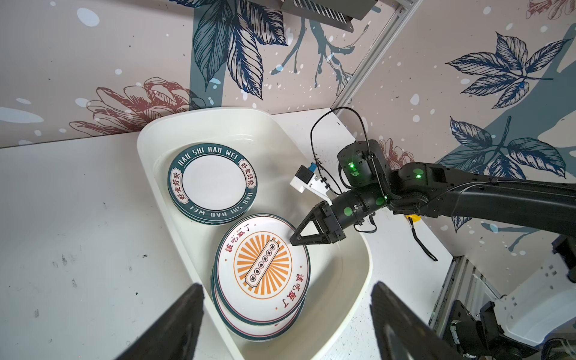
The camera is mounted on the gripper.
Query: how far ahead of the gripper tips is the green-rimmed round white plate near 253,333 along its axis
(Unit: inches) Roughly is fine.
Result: approx. 5 inches
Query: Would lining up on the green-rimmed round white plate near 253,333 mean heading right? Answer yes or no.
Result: no
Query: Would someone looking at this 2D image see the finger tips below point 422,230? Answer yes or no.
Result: yes
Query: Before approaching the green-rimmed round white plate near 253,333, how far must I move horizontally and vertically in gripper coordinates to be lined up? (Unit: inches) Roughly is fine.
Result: 2 inches left, 10 inches down
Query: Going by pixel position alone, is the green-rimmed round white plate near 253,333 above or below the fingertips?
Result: below
